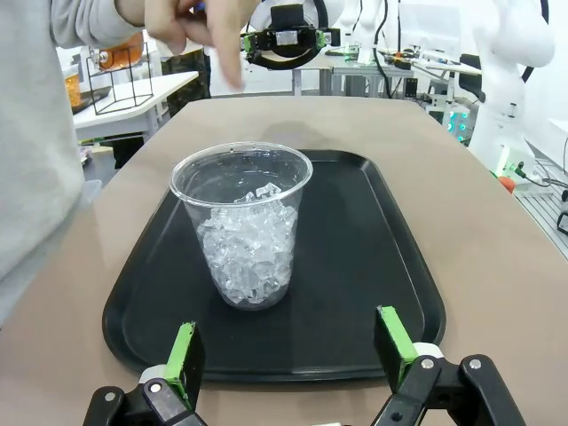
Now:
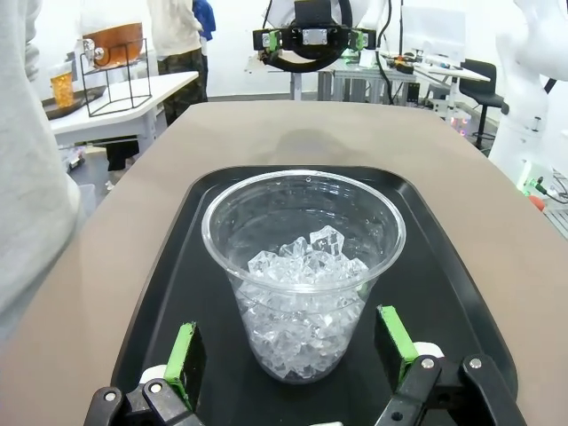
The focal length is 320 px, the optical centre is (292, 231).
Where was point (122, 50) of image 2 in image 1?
[124, 53]
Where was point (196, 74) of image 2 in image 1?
[196, 73]
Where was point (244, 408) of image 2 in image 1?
[207, 330]
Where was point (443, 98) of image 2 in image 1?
[444, 93]
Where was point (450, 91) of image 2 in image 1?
[448, 86]
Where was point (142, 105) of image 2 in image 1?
[144, 103]
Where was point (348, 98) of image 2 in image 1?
[349, 94]
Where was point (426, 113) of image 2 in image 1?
[409, 104]
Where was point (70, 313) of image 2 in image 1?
[78, 268]
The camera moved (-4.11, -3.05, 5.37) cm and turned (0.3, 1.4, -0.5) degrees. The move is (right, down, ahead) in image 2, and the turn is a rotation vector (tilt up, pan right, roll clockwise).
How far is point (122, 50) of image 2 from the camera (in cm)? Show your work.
Match in image 1: (124, 53)
Lens distortion: too large to triangulate
Depth ~ 59.4 cm
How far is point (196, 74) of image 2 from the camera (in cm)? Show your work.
Match in image 1: (196, 73)
Lens distortion: too large to triangulate
Depth ~ 101.5 cm
